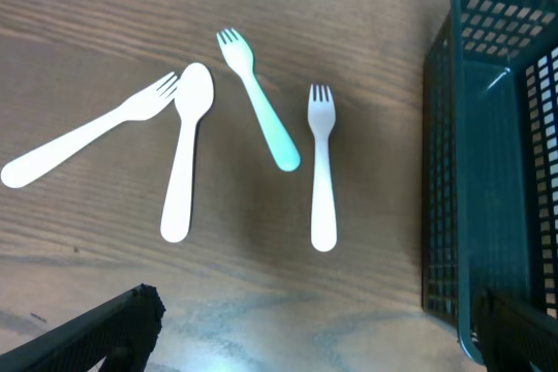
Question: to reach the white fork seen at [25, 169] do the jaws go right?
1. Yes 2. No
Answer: 2. No

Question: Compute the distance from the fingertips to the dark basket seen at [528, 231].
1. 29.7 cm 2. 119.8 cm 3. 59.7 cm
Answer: 1. 29.7 cm

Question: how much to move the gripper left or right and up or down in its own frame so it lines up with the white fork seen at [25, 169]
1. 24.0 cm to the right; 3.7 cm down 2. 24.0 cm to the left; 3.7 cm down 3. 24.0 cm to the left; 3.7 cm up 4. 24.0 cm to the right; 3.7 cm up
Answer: 2. 24.0 cm to the left; 3.7 cm down

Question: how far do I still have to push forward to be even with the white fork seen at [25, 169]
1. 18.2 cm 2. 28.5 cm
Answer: 1. 18.2 cm

